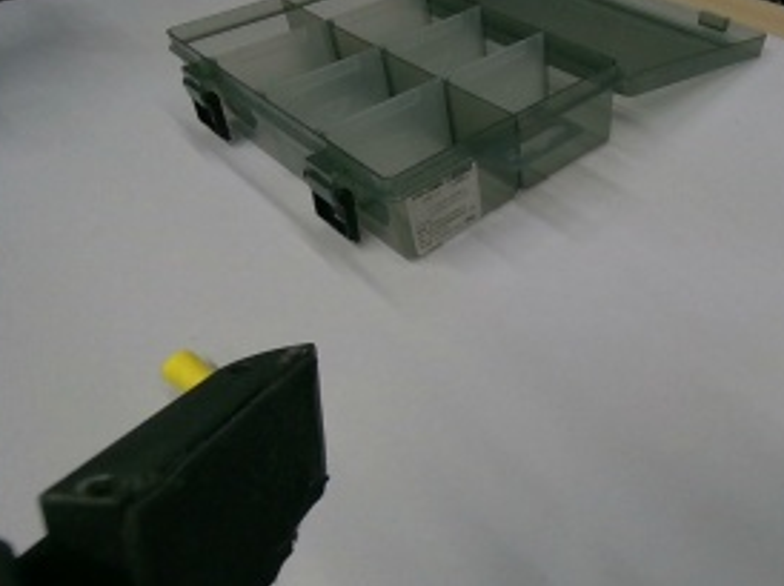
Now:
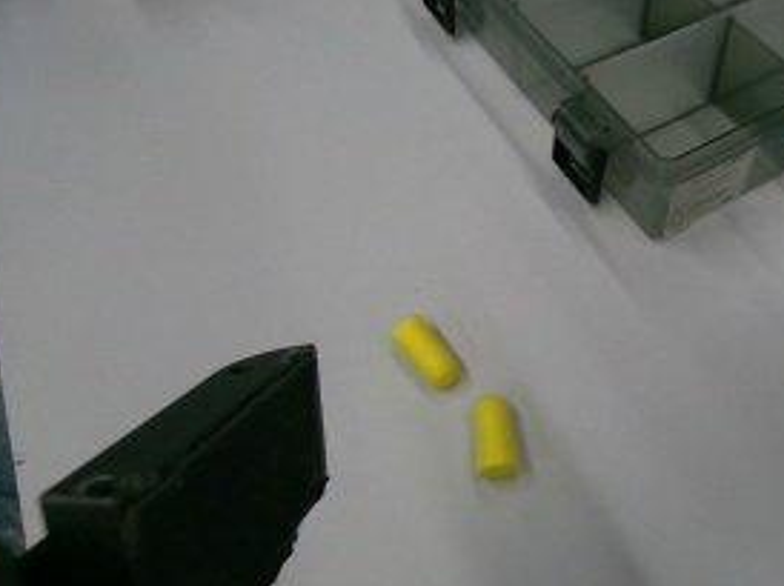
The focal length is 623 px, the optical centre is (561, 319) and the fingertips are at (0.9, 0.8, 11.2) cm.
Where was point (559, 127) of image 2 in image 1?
[311, 181]
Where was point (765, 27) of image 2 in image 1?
[482, 88]
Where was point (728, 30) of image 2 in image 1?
[446, 90]
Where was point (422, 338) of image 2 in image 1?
[193, 370]
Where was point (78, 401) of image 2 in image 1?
out of view
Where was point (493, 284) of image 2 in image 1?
[266, 318]
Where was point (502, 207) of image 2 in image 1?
[275, 260]
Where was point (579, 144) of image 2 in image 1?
[326, 188]
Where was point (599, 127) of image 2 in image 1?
[339, 170]
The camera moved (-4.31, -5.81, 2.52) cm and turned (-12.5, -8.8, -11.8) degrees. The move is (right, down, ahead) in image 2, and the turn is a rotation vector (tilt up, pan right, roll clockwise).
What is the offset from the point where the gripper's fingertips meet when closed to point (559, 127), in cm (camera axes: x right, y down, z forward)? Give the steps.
In image 1: (311, 181)
Lens distortion: small
Without the rotation = (311, 181) rotated by (12.5, 8.8, 11.8) degrees = (449, -2)
Disparity in y = -2 − 127 = -129 px
Pixels from centre = -2 − 319 = -321 px
Depth = (focal length × move down − pixels from centre × move ahead) / disparity = (623 × (-5.81) − (-321) × 2.52) / (-129) = (-3619.63 − (-808.92)) / (-129) = -2810.71 / (-129) = 21.8 cm
Right of the camera = (x − centre x) × depth / focal length = (559 − 561) × 21.8 / 623 = -0.1 cm
Down from the camera = (y − centre y) × depth / focal length = (127 − 319) × 21.8 / 623 = -6.7 cm
From the fingertips = (right, down, depth) − fingertips = (-0.1, -6.7, 21.8) − (0.9, 0.8, 11.2) = (-1.0, -7.5, 10.6) cm
Would the fingertips close on that exact spot? no
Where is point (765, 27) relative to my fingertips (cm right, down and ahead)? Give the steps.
In image 1: (482, 88)
Lens distortion: small
Without the rotation = (482, 88) rotated by (12.5, 8.8, 11.8) degrees = (644, -85)
Disparity in x = 644 − 765 = -121 px
Pixels from centre = 644 − 561 = 83 px
Depth = (focal length × move right − pixels from centre × move ahead) / disparity = (623 × (-4.31) − 83 × 2.52) / (-121) = (-2685.13 − 209.16) / (-121) = -2894.29 / (-121) = 23.9 cm
Right of the camera ≈ 7.9 cm
Down from the camera ≈ -11.4 cm
From the fingertips = (right, down, depth) − fingertips = (7.9, -11.4, 23.9) − (0.9, 0.8, 11.2) = (7.0, -12.2, 12.7) cm
Would the fingertips close on that exact spot? no
